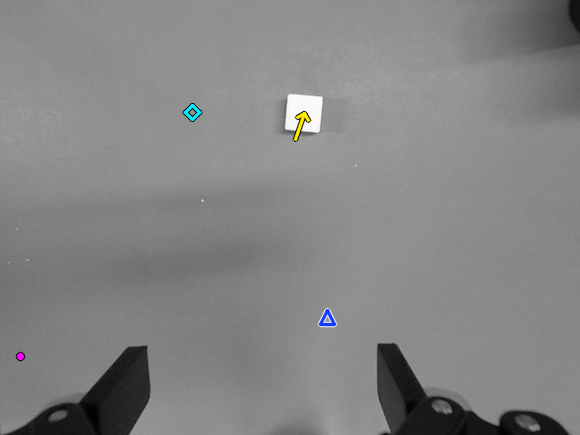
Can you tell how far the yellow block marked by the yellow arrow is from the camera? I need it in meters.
0.541 metres
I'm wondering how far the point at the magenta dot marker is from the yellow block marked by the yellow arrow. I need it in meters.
0.650 metres
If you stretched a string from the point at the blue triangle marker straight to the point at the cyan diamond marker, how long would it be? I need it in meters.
0.396 metres
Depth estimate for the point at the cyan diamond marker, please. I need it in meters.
0.586 metres
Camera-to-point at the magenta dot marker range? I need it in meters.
0.687 metres
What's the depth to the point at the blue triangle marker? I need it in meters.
0.656 metres
